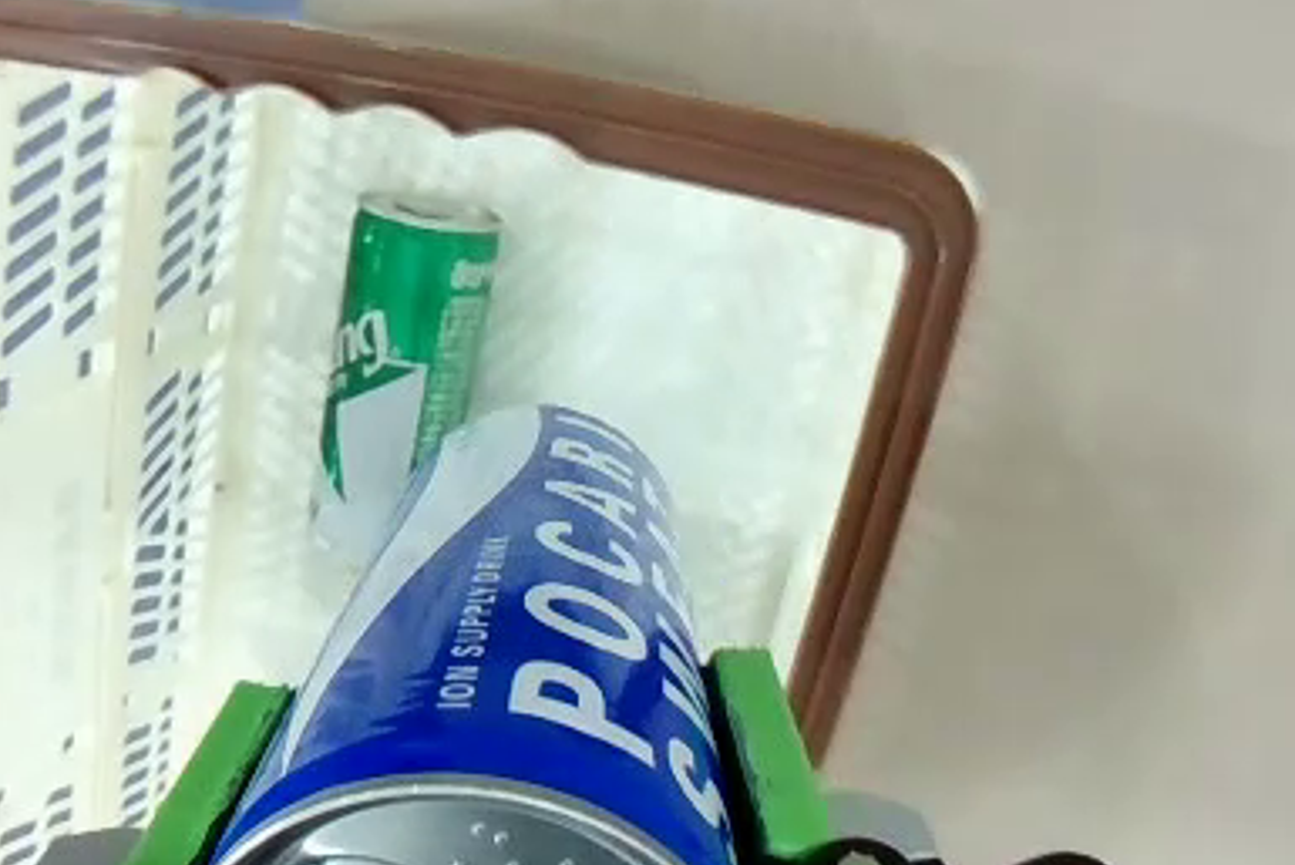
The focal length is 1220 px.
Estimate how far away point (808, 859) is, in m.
0.105
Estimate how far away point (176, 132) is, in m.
0.398
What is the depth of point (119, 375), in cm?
40.1
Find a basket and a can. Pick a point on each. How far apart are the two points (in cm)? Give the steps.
Basket: pixel (119, 186), depth ≈ 37.2 cm
Can: pixel (418, 254), depth ≈ 40.6 cm
Offset across the image ≈ 9.6 cm
Depth offset = 40.6 - 37.2 = 3.4 cm
Straight-line distance = √(offset across the image² + depth offset²) = √(9.6² + 3.4²) = 10.2 cm
